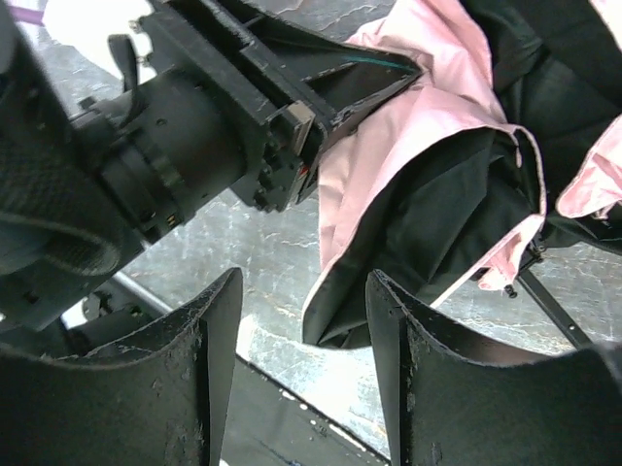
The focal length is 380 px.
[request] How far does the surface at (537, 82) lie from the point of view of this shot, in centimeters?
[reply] I'd say 16.4 cm.
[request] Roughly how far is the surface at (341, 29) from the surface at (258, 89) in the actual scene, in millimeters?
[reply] Roughly 115 mm in a straight line.
